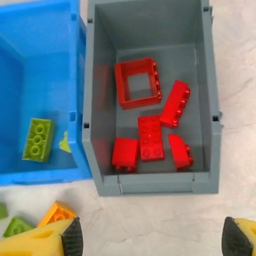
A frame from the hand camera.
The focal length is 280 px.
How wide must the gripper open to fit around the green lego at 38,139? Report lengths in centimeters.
3.8 centimeters.

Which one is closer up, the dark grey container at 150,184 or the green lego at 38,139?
The dark grey container.

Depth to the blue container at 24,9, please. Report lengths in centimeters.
36.9 centimeters.

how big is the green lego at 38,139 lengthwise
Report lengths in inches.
2.6 inches.

